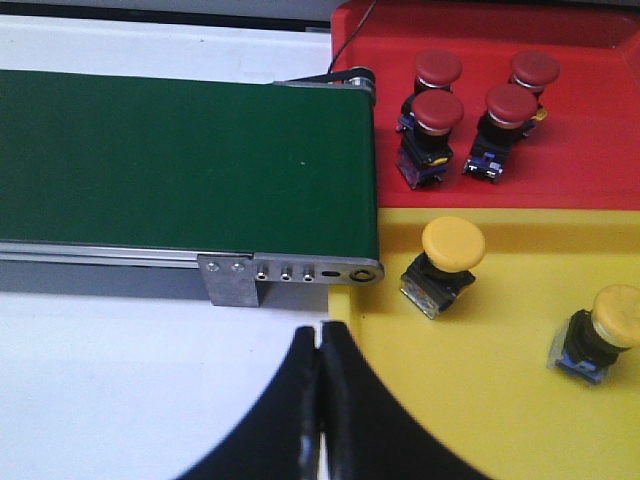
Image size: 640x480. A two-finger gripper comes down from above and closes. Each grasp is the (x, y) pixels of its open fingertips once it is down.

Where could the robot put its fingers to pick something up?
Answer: [[391, 126], [468, 146]]

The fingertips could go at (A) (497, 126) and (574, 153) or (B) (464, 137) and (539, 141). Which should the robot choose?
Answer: B

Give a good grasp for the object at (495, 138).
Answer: [[461, 116], [536, 144]]

